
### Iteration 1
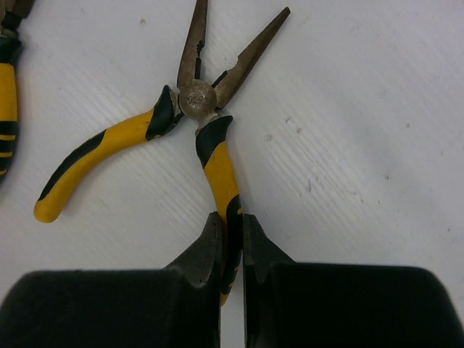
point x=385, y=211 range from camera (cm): 14.9
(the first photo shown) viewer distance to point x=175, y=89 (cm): 14.2
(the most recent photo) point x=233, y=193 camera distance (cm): 13.8

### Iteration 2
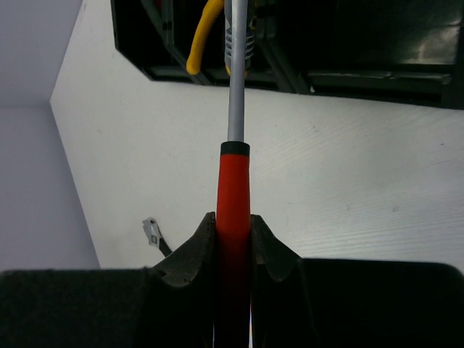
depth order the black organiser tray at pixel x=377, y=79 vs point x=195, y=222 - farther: point x=195, y=222
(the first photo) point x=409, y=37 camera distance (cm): 13.4
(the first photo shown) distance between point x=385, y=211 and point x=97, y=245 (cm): 15.8
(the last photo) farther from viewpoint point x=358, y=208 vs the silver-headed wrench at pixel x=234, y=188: point x=358, y=208
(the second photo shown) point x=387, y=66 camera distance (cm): 21.4
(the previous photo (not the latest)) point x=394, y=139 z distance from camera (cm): 14.2
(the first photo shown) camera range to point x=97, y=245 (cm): 15.9
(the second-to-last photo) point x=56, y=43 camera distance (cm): 14.0
